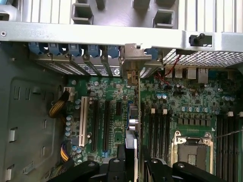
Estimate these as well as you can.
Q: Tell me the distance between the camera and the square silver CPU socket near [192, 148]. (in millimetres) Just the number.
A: 267
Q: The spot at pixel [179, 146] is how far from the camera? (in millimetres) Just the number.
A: 266
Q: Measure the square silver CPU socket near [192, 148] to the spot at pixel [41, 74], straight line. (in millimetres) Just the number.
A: 273
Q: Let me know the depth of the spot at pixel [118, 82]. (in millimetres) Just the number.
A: 276
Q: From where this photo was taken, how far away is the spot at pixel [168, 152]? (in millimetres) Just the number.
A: 266
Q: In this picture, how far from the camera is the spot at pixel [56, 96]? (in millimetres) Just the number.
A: 247
